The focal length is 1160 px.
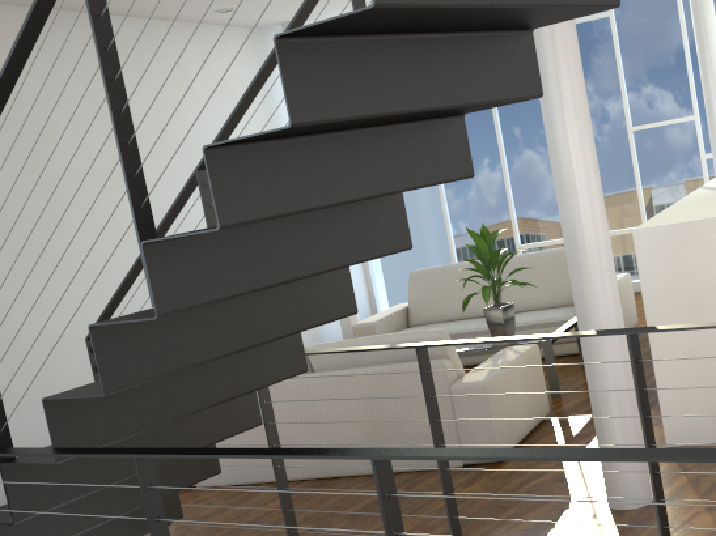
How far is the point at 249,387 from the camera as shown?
3376 millimetres

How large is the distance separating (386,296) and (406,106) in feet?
23.5

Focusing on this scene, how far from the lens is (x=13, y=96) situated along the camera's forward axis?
607 centimetres

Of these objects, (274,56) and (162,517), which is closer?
(162,517)

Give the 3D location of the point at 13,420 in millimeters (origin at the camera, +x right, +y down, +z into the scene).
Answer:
(-1658, 740, 5706)

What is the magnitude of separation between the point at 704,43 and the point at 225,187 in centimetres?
564

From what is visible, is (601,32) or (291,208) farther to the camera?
(601,32)

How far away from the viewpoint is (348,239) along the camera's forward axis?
3.02 m

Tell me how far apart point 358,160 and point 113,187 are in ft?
13.9

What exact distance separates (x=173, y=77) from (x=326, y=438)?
336 centimetres

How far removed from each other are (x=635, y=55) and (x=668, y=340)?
4.69 m

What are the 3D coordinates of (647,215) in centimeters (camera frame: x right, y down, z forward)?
(218, -40, 864)

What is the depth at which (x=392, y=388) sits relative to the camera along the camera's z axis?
470 centimetres

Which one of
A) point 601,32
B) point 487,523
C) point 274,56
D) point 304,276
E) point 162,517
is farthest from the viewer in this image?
point 601,32

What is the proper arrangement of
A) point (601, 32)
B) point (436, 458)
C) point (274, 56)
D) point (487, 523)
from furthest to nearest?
1. point (601, 32)
2. point (487, 523)
3. point (274, 56)
4. point (436, 458)

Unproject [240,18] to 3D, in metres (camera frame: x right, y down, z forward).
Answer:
(-0.78, -1.66, 7.92)

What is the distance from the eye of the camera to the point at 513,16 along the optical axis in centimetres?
251

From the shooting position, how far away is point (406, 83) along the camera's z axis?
2459 millimetres

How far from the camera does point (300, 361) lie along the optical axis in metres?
3.54

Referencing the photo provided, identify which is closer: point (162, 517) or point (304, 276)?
point (162, 517)

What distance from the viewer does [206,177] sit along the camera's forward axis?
367 cm

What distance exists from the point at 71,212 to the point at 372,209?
11.8ft

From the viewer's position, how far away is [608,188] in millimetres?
8729
